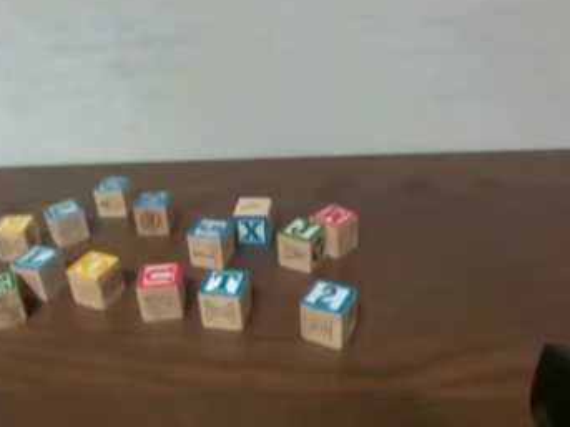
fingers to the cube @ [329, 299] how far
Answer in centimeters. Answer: 26.6cm
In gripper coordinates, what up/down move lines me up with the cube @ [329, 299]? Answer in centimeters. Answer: 13.2cm down
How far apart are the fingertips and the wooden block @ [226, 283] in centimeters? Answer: 28.6cm
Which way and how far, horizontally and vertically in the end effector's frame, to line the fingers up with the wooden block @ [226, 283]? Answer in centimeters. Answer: 1.7cm to the left and 13.6cm down
